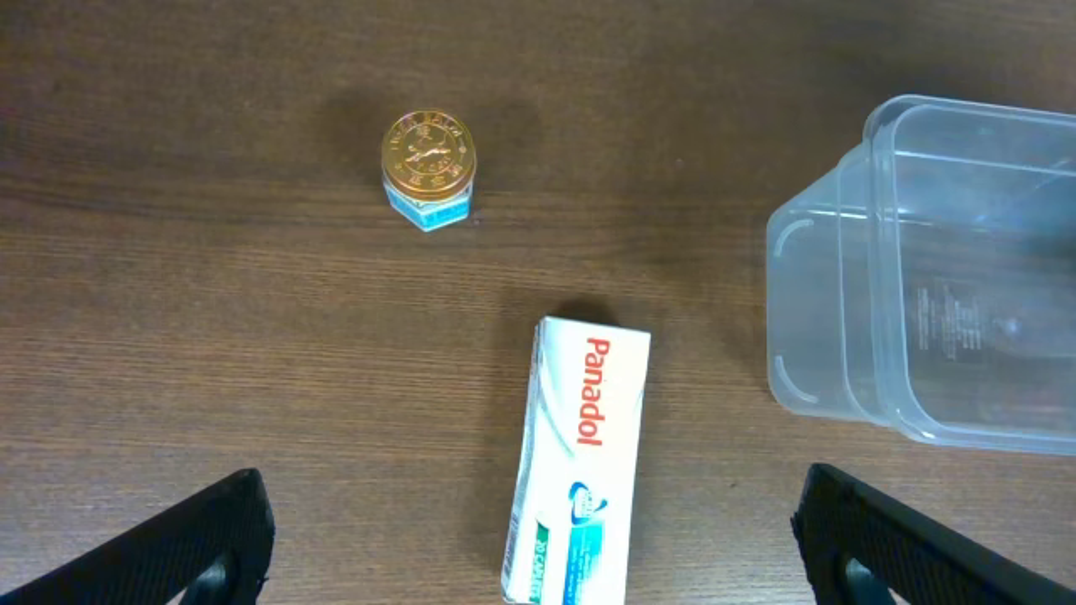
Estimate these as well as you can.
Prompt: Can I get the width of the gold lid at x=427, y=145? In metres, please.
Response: 0.039 m

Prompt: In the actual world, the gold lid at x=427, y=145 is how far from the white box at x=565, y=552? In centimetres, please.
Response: 18.2 cm

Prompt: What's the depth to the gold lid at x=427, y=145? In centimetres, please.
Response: 23.1 cm

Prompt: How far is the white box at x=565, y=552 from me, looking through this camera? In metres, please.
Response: 0.229 m

